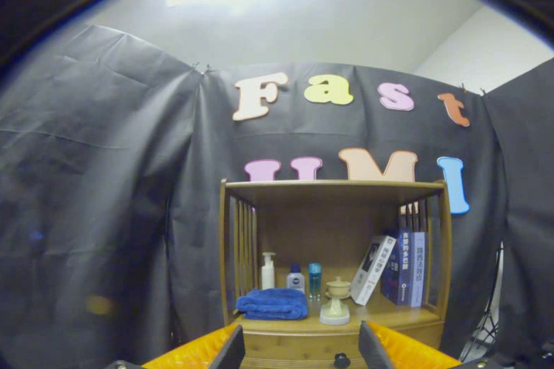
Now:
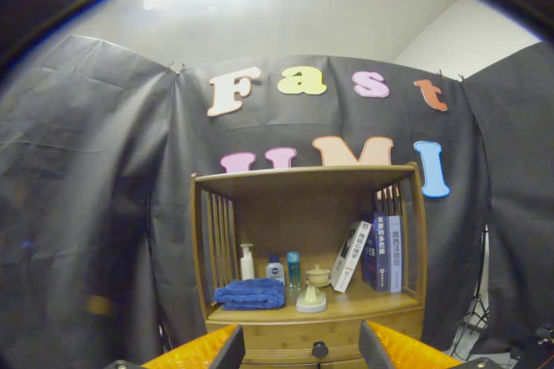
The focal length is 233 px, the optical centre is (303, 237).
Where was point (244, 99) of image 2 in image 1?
[270, 105]
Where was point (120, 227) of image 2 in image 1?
[139, 228]
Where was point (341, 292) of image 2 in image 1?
[362, 305]
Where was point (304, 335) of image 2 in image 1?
[327, 346]
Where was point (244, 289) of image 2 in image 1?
[267, 298]
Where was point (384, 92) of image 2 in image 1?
[409, 105]
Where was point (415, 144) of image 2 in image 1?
[438, 160]
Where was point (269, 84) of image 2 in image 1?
[296, 91]
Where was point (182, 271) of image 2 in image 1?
[199, 275]
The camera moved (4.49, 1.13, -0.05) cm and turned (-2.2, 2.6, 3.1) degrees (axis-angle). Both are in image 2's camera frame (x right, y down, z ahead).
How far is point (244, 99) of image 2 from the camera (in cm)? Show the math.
Match in image 1: (270, 105)
Lens distortion: too large to triangulate
Estimated depth ≈ 88.4 cm
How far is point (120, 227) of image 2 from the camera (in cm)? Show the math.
Match in image 1: (139, 228)
Lens distortion: too large to triangulate
Estimated depth ≈ 65.1 cm
